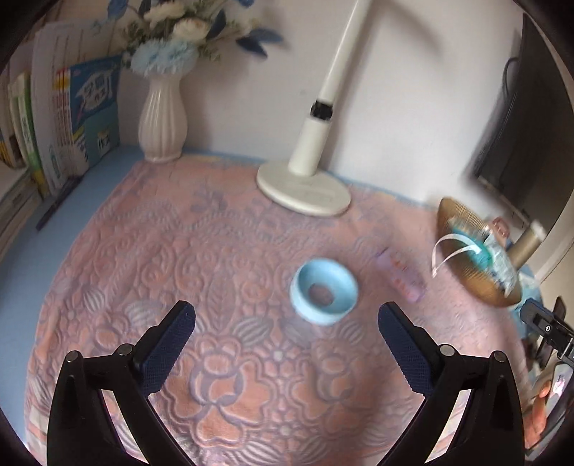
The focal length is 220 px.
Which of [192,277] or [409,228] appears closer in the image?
[192,277]

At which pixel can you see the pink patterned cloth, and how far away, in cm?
[179,251], 24.4 cm

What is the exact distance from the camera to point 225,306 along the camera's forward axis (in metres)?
0.215

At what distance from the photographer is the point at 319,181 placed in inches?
16.62

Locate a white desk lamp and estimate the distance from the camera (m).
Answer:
(305, 186), 0.388 m

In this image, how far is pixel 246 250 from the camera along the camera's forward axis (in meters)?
0.279

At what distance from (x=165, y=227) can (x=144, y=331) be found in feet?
0.477

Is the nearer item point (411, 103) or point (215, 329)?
point (215, 329)

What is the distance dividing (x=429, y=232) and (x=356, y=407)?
0.477m

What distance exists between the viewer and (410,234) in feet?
1.453

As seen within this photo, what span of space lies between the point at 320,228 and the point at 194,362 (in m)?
0.271

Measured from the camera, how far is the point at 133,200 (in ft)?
0.918

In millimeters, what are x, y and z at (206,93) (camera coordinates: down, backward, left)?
(-256, -307, 136)

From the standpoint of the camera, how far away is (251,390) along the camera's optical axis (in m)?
0.160

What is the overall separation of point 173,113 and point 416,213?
1.967 ft

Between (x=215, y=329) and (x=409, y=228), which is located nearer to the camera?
(x=215, y=329)

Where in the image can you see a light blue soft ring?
(323, 291)

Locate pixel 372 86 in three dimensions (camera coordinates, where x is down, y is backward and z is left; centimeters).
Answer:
(-28.0, -31.1, -16.1)

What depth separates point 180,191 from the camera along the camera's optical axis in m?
0.329

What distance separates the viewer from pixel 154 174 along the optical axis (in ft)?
1.107

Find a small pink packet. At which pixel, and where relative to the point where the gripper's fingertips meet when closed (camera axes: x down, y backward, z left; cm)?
(403, 276), offset (2.7, -20.0, -20.1)
